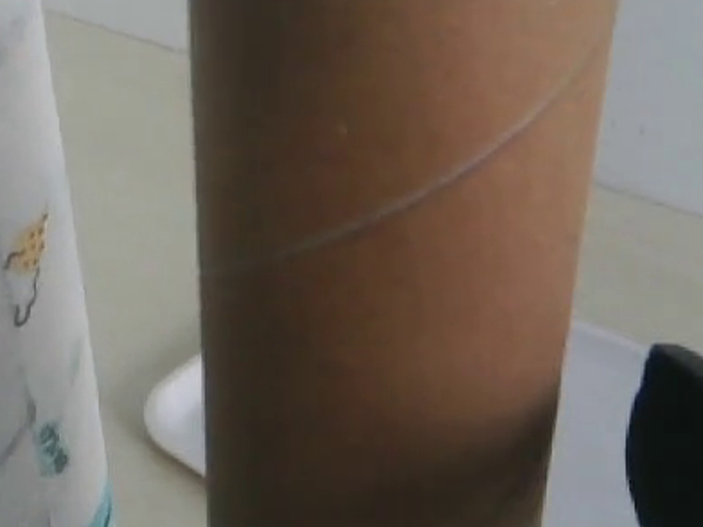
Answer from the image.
Question: From the camera, how far is point (534,114) in mm? No need to be exact.
Answer: 88 mm

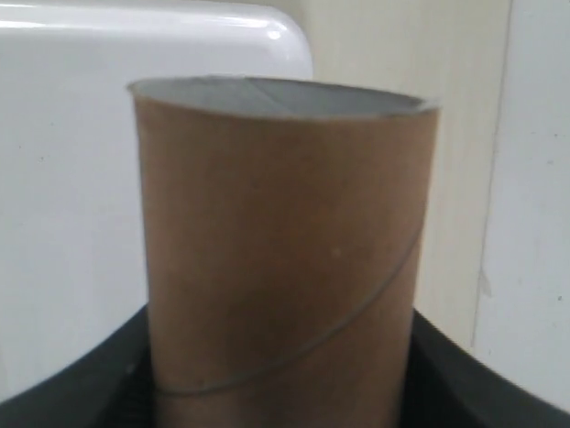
Question: From the camera, how far is point (521,102) in mm? No need to be exact.
Answer: 346 mm

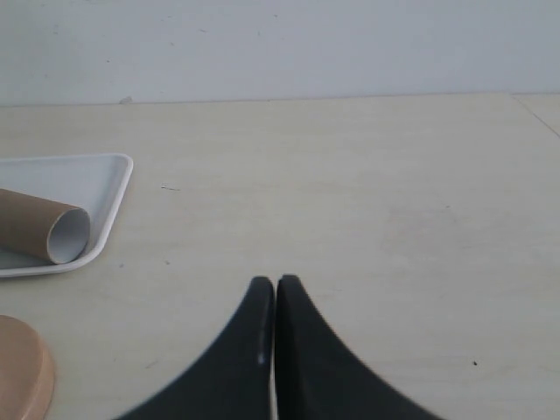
Question: From the camera, how far is point (413,344) in mm? No need to be exact.
Answer: 306 mm

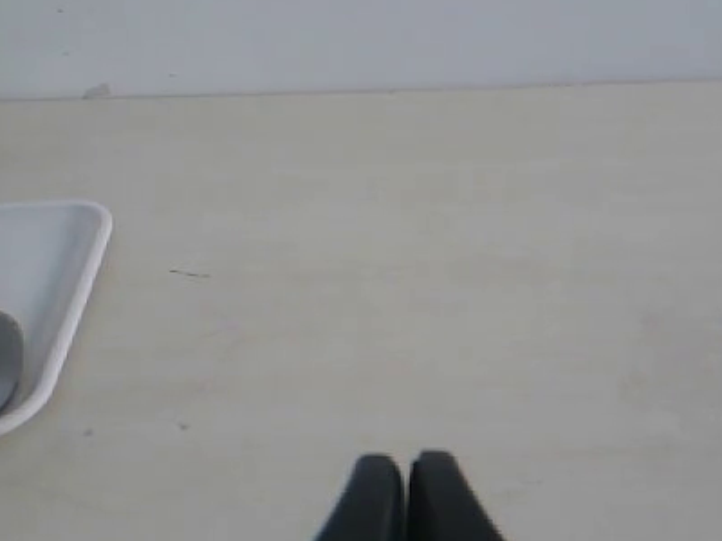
Question: From the camera, how far is point (363,330) in mm? No need to be exact.
Answer: 432 mm

